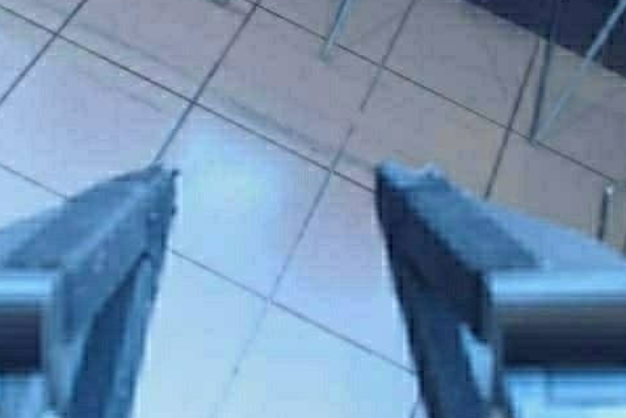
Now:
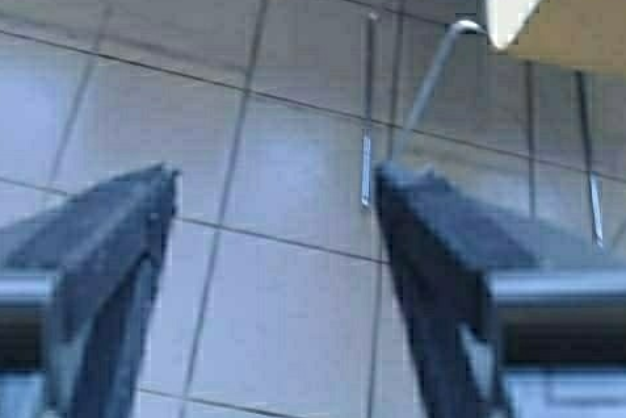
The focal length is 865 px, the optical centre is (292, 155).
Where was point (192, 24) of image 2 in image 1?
[428, 160]
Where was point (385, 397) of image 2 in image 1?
out of view
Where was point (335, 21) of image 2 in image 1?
[569, 186]
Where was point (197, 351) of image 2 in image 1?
out of view
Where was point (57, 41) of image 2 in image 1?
[298, 151]
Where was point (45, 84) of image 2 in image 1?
[279, 192]
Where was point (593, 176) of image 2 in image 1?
out of view
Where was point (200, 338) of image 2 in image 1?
out of view
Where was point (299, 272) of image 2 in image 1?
out of view
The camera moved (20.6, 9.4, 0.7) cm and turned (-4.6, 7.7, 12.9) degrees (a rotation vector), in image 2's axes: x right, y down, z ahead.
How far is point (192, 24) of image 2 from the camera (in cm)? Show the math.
In image 1: (428, 160)
Lens distortion: small
Corrected for the turn = (428, 160) rotated by (4.6, -7.7, -12.9) degrees = (302, 74)
Parallax in x = 302 - 192 = 110 px
Pixels from centre = 302 - 292 = 10 px
Depth = (focal length × move right - pixels from centre × move ahead) / parallax = (865 × 20.6 - 10 × 0.7) / 110 = (17819 - 7) / 110 = 17812 / 110 = 161.9 cm
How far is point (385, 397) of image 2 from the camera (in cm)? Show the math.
In image 1: out of view, so can't triangulate
Depth ≈ 140.0 cm
